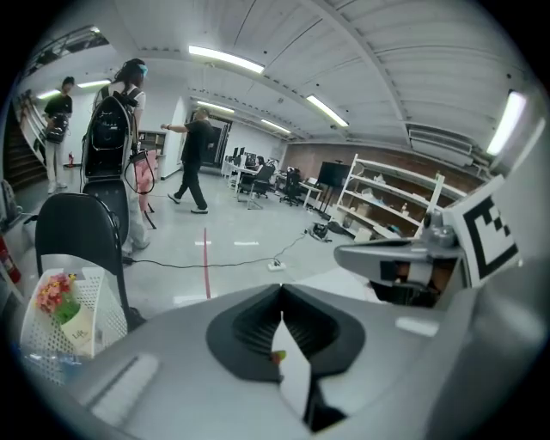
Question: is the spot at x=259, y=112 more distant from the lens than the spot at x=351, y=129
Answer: Yes

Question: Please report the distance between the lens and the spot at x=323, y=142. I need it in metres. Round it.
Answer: 4.3 m

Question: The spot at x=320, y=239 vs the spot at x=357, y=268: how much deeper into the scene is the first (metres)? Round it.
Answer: 2.1 m

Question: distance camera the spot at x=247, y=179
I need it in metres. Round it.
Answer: 2.9 m

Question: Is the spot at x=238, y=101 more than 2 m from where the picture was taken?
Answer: Yes

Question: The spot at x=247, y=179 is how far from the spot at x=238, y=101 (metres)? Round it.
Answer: 3.0 m

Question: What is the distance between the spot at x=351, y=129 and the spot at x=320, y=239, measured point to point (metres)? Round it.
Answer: 3.5 m

